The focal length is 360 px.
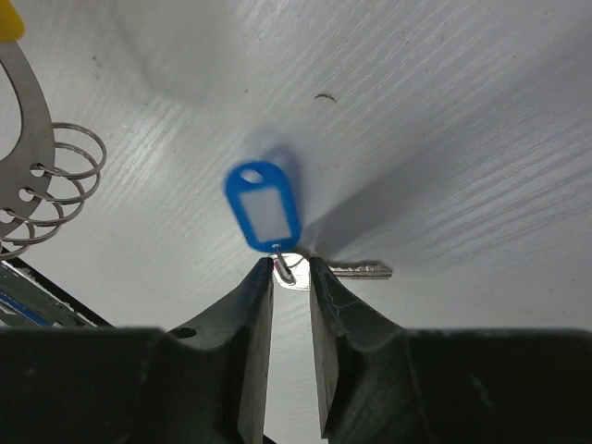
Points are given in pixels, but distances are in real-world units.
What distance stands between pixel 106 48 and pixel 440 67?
10.8cm

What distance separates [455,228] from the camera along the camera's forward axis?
12.3 cm

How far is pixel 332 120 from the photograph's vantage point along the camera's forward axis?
11.2 cm

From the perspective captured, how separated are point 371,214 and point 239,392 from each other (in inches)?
3.48

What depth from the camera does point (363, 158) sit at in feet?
0.385

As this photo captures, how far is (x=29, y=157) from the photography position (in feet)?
0.335

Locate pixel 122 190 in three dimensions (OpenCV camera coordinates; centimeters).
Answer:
(-8.0, -1.5, 16.6)

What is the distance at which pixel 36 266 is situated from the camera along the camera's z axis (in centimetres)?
24.8

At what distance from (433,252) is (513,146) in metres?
0.046

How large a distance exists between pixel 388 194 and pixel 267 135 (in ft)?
0.151

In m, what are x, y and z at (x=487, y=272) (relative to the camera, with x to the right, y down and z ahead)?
(0.069, 0.018, 0.130)

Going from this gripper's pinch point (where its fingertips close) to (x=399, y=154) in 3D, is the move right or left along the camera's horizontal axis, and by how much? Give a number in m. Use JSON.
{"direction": "right", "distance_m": 0.034}

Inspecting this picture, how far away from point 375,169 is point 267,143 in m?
0.038

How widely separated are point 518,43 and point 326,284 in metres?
0.079

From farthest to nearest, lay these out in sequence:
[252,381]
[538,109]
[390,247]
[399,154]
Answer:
[390,247], [399,154], [538,109], [252,381]

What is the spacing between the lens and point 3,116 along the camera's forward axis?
161 mm

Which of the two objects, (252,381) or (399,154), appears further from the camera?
(399,154)

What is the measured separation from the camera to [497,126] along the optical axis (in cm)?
9.8

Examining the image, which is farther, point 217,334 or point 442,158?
point 442,158

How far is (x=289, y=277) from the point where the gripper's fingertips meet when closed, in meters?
0.015

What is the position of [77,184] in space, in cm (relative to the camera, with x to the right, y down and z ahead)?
(-7.0, -1.2, 11.5)

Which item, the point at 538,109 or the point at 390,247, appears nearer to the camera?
the point at 538,109

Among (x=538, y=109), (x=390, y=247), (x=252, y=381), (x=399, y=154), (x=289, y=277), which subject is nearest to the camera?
(x=252, y=381)

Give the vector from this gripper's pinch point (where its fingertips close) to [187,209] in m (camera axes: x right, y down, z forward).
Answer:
(-0.046, -0.023, 0.011)

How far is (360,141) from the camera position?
0.374 feet

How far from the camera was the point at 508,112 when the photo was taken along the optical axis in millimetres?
95

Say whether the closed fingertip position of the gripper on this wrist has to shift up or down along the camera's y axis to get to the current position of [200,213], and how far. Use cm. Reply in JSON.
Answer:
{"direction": "up", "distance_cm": 2.1}
